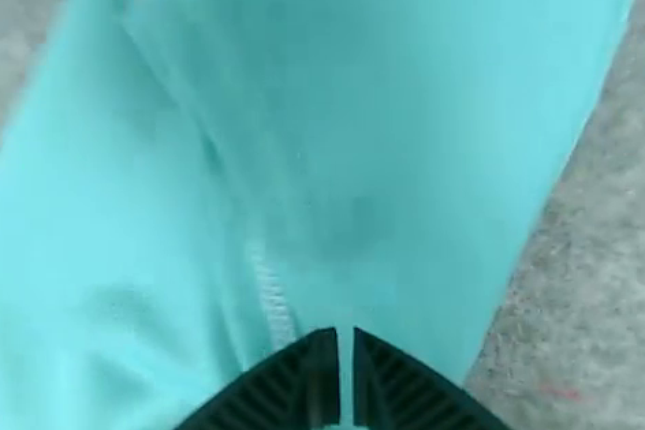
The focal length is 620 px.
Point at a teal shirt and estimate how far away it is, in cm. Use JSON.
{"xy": [388, 118], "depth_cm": 14.8}
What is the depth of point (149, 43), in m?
0.157
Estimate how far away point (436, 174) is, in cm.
15.1
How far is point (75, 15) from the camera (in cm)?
15.7
